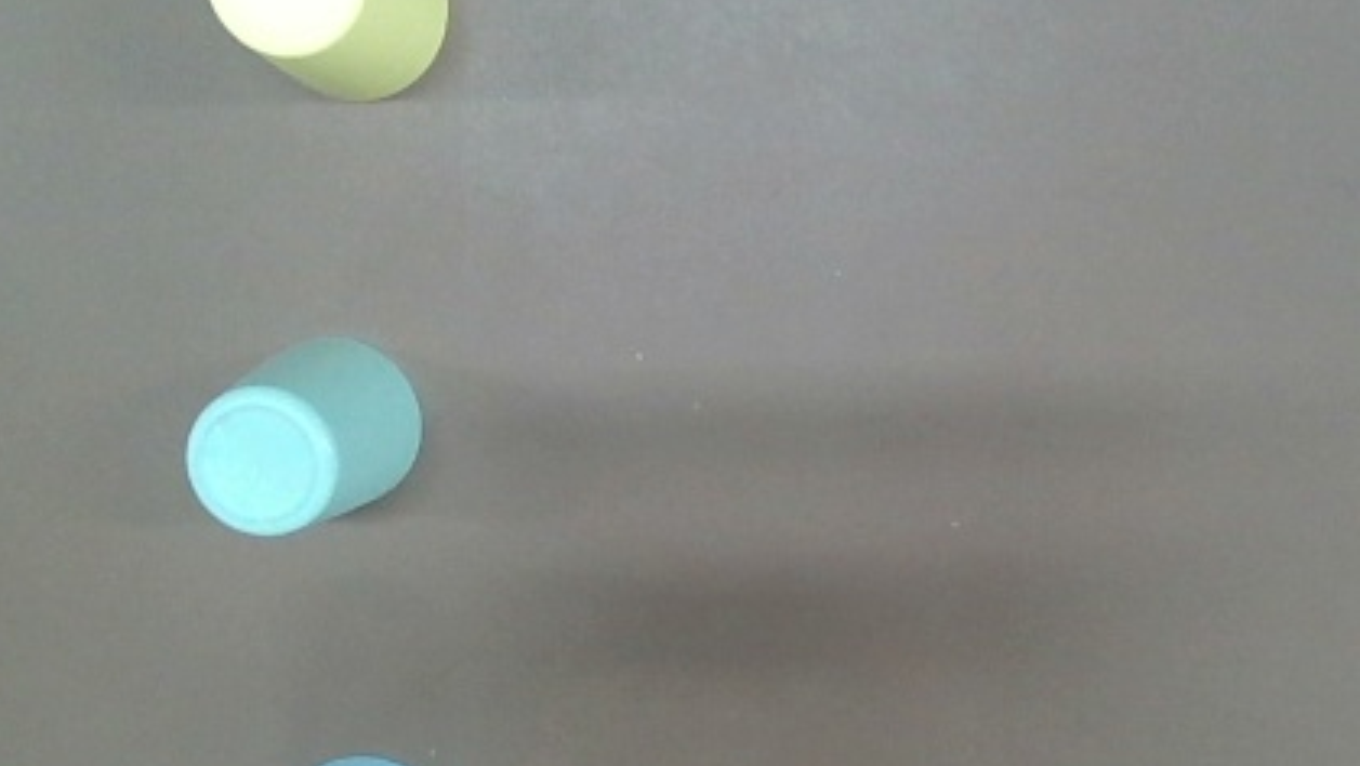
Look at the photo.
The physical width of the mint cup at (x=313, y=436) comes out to 0.063 metres.
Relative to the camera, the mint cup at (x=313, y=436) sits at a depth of 0.454 metres.
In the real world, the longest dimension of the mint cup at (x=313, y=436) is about 0.099 metres.
